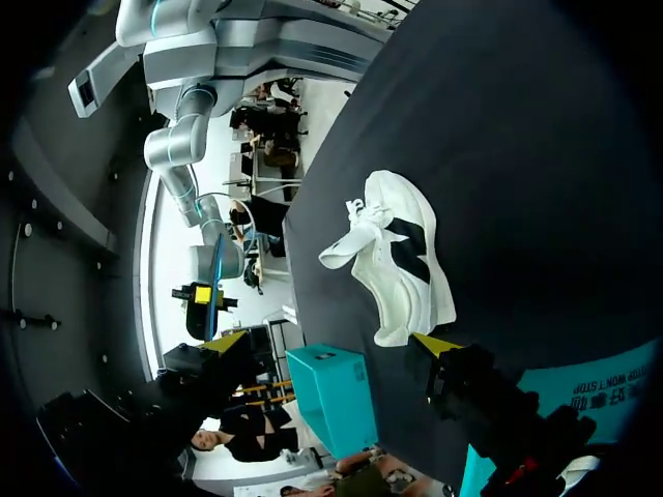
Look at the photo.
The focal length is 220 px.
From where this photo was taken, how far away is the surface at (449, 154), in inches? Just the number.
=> 10.4
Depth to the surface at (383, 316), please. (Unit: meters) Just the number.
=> 0.316
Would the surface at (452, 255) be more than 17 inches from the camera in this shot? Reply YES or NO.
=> NO
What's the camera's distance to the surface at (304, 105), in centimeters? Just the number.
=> 305.5
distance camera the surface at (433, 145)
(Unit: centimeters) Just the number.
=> 28.7
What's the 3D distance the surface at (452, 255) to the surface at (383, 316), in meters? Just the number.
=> 0.137
